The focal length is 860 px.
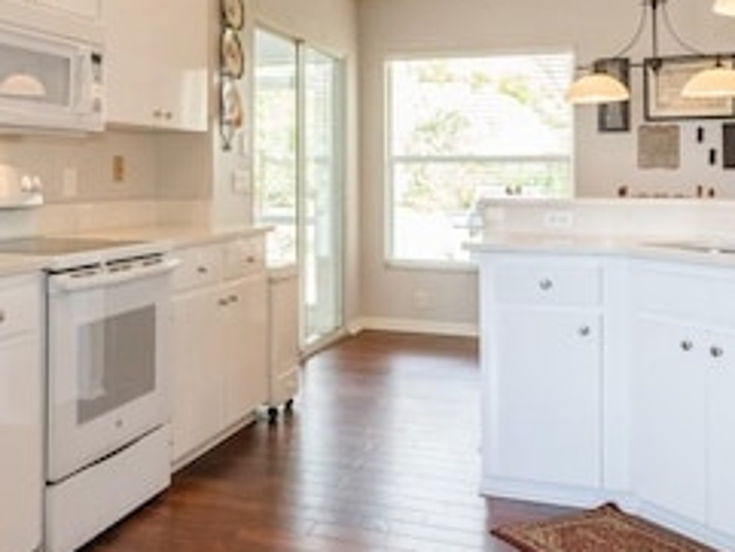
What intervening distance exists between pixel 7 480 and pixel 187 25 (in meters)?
2.40

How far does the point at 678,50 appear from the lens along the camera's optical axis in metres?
6.48

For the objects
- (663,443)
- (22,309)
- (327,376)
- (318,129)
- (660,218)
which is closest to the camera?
(22,309)

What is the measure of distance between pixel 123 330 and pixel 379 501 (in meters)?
1.17

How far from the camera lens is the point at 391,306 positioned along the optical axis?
7.08 metres

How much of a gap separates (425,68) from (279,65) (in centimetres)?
179

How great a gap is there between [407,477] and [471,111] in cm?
393

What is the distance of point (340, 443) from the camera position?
4.04 m

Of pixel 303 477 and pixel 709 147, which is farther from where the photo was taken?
pixel 709 147

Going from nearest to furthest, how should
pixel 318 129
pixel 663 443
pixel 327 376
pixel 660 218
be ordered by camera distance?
pixel 663 443 → pixel 660 218 → pixel 327 376 → pixel 318 129

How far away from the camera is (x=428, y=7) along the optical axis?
22.5ft

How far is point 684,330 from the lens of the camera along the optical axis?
10.2ft

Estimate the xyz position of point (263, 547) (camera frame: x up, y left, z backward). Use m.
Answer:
(-0.88, 0.36, -2.91)

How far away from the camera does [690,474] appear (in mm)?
3117

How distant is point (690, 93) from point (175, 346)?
2.91m

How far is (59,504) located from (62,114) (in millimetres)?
1382

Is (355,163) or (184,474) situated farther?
(355,163)

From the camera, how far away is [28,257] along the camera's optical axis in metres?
2.53

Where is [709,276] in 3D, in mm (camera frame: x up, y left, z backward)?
(18, -1070, -2983)

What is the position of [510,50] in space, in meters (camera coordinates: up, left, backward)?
(1.76, -1.06, -6.73)

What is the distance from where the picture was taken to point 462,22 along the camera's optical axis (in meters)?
6.79

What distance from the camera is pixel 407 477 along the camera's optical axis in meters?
3.64

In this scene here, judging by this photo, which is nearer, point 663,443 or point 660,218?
point 663,443
